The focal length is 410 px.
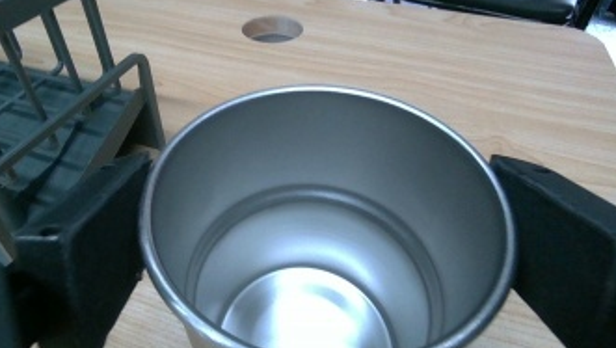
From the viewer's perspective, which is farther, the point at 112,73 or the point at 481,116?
the point at 481,116

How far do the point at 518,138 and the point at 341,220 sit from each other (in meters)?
0.16

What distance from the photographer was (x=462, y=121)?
246 millimetres

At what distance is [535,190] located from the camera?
3.06 inches

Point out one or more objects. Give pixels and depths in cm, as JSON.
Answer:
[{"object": "rack", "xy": [2, 110], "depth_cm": 16.5}, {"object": "steel cup", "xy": [326, 242], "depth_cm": 13.3}]

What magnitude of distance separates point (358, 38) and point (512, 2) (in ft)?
2.18

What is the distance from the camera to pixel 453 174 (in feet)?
0.32

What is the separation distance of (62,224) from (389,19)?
33.4 centimetres

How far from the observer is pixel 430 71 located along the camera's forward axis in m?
0.29

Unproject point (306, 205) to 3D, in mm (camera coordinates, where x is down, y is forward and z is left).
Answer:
(10, 128, 1)

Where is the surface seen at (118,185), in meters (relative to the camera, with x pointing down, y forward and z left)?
(0.002, 0.071, 0.035)

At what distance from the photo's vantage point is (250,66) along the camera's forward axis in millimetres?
281

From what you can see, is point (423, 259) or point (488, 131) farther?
point (488, 131)

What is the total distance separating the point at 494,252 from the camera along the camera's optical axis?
0.08 m

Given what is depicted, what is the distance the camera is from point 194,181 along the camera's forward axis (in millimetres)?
98

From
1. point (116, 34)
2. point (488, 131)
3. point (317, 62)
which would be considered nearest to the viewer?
point (488, 131)

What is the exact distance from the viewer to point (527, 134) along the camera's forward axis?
24.0 centimetres

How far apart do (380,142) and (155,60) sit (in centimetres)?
22.9
